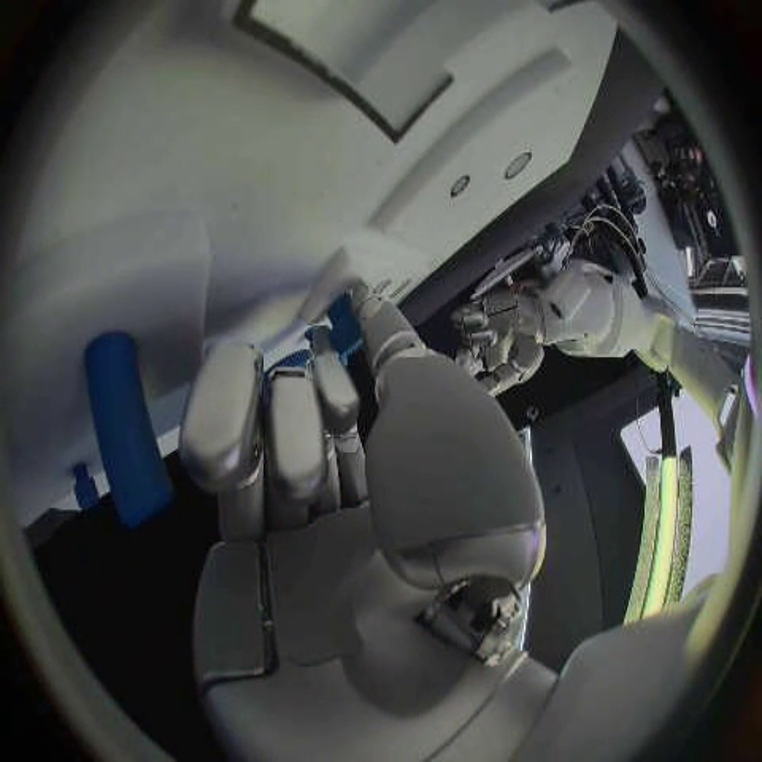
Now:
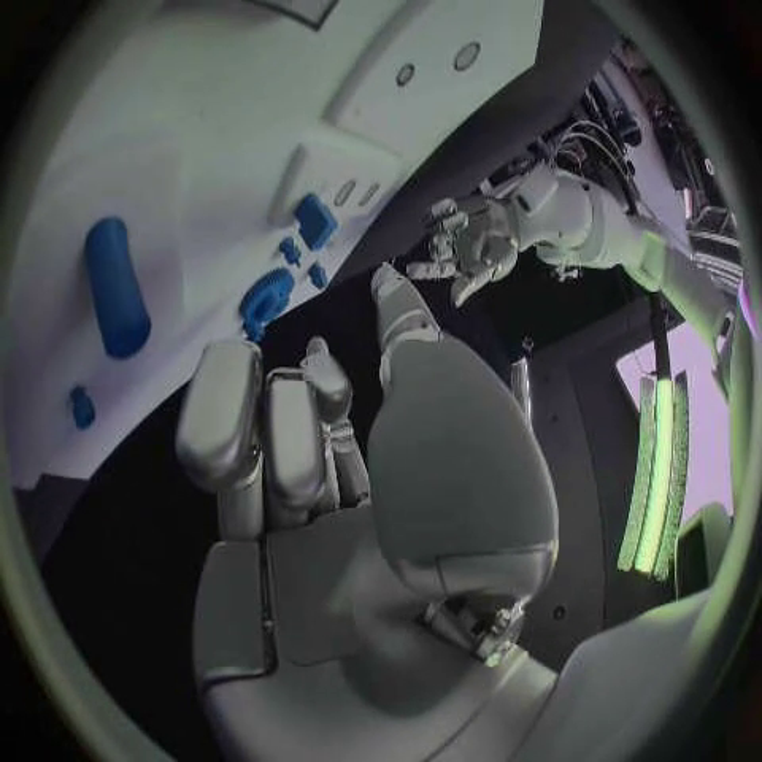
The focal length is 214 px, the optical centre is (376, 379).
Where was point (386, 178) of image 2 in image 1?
[417, 275]
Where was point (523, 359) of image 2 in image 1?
[526, 428]
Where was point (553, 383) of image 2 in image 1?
[556, 454]
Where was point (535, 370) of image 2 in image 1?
[539, 441]
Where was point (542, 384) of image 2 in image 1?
[545, 455]
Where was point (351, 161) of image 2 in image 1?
[389, 263]
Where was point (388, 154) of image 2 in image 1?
[423, 254]
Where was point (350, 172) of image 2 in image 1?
[386, 273]
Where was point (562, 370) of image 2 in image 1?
[566, 441]
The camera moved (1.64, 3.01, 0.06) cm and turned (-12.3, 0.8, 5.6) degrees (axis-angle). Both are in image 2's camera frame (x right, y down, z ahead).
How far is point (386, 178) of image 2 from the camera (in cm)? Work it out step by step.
Same point in image 1: (417, 275)
Lens distortion: too large to triangulate
Depth by eye ≈ 16.2 cm
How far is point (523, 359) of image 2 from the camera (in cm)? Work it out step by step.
Same point in image 1: (526, 428)
Lens distortion: too large to triangulate
Depth by eye ≈ 248.3 cm
